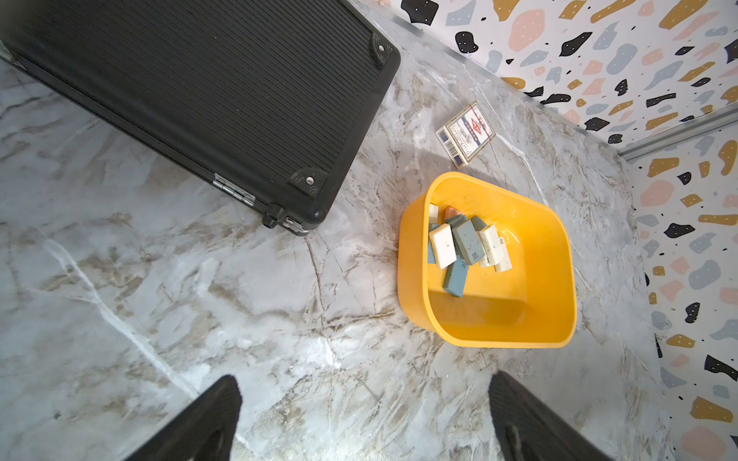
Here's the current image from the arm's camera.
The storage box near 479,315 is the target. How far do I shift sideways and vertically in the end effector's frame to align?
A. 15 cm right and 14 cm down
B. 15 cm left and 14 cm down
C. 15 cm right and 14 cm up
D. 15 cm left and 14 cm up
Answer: A
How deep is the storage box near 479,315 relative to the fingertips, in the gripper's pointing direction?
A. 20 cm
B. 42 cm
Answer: A
